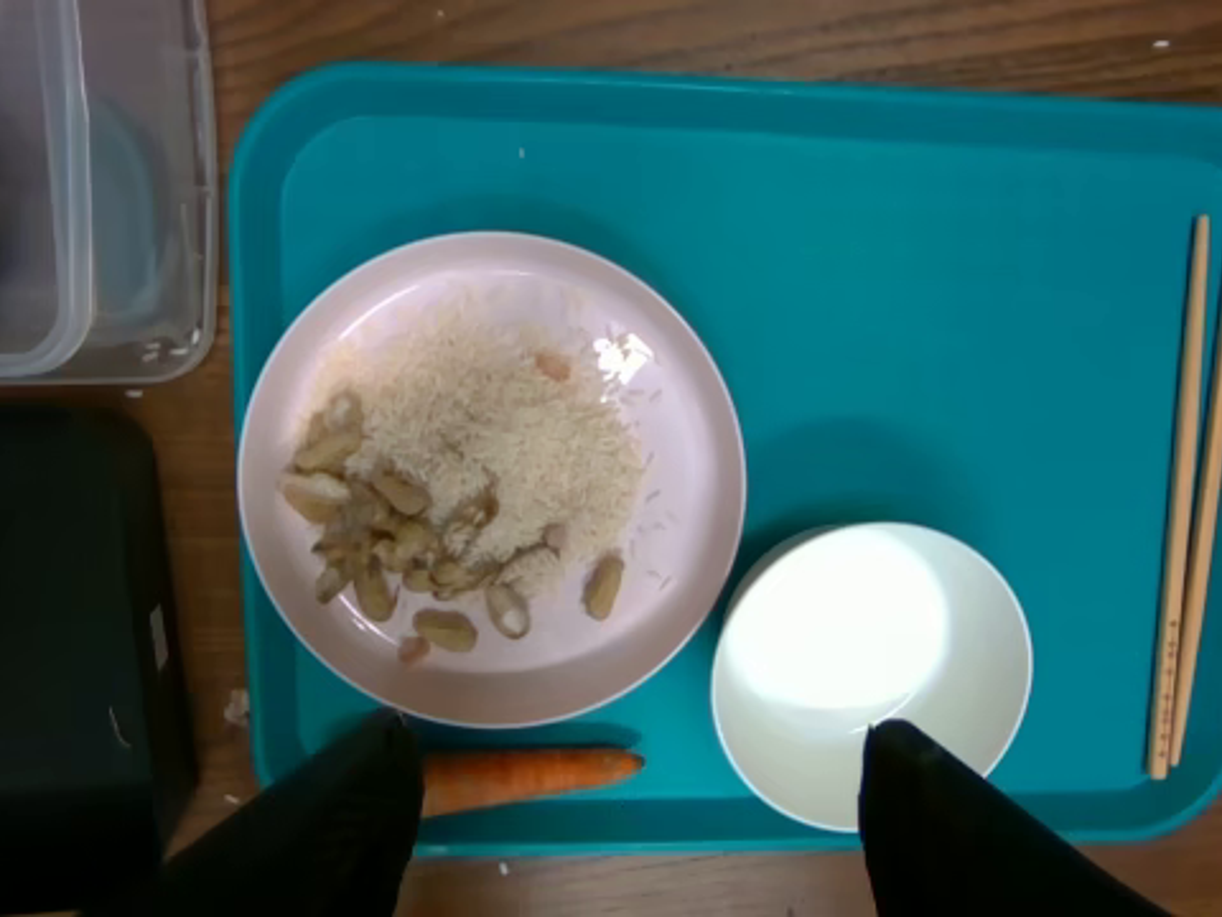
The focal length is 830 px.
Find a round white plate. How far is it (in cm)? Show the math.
Position in the image: (520, 278)
Opposite edges: (313, 302), (668, 657)
Size in pixels = sqrt((668 - 313)**2 + (657 - 302)**2) = 502 px
Real size ~ 18.6 cm
Distance from the camera = focal length * real size / size in pixels = 830 * 18.6 / 502 = 30.8 cm
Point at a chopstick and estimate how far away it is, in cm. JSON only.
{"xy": [1187, 411], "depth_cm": 33.9}
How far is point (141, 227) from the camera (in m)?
0.300
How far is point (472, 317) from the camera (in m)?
0.309
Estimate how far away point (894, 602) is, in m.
0.335
